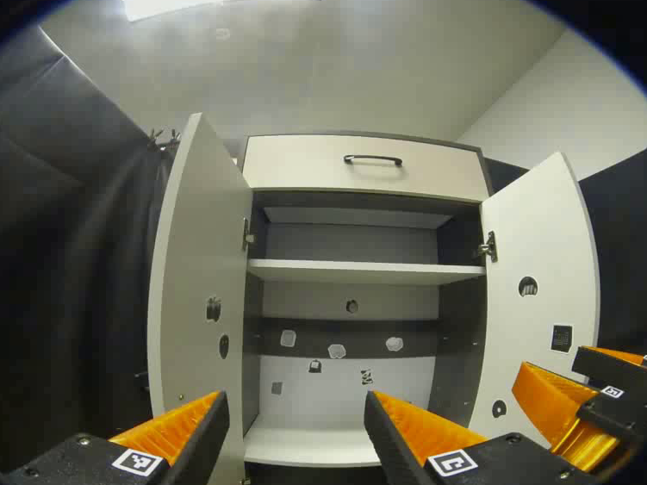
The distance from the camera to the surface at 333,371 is 663mm.
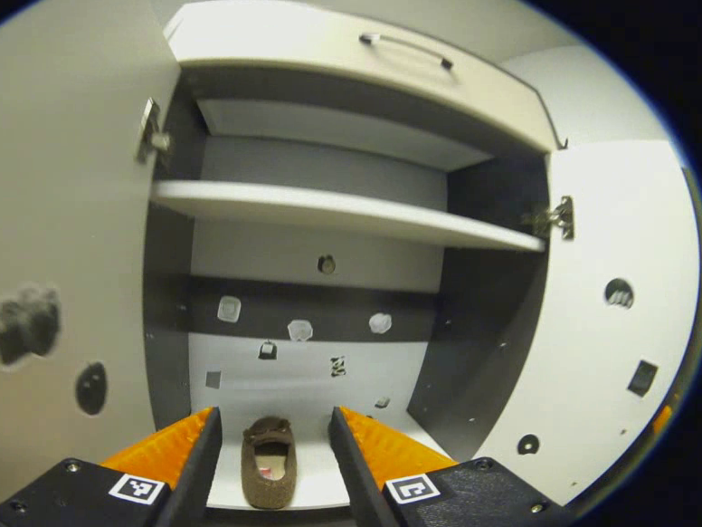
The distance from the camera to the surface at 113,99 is 97mm.
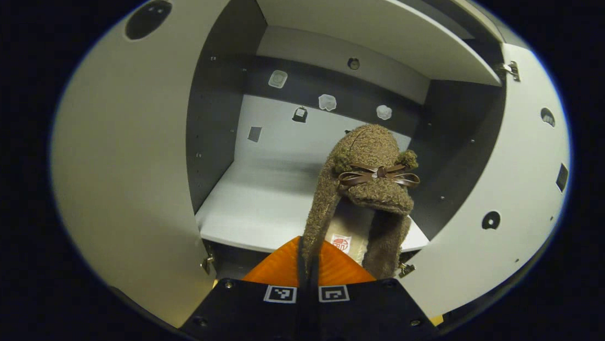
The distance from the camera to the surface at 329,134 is 284mm.
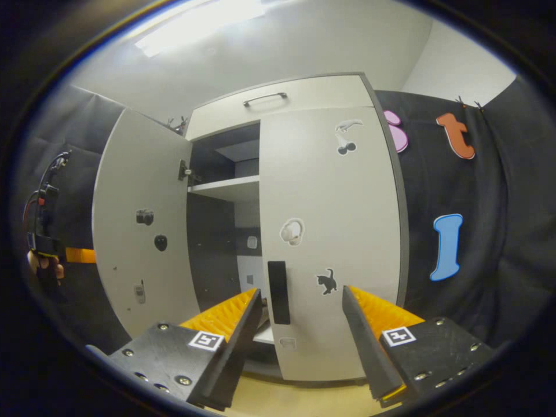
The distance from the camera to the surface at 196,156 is 474mm.
